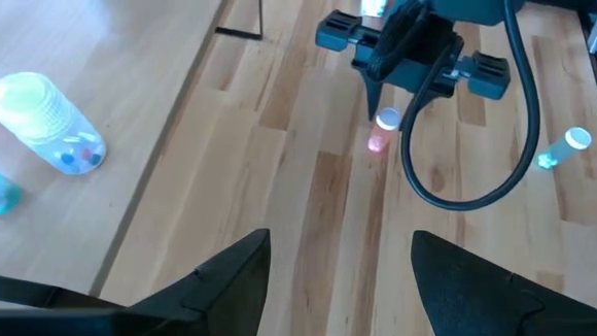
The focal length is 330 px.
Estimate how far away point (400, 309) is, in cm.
35.5
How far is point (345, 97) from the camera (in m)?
0.46
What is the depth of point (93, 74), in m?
0.26
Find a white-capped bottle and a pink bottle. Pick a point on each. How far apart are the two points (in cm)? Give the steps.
White-capped bottle: at (28, 104), depth ≈ 17.3 cm
Pink bottle: at (387, 125), depth ≈ 37.2 cm
Offset in the image plane ≈ 23.1 cm
Depth offset = 37.2 − 17.3 = 19.9 cm
Distance = √(offset in the image plane² + depth offset²) = √(23.1² + 19.9²) = 30.5 cm
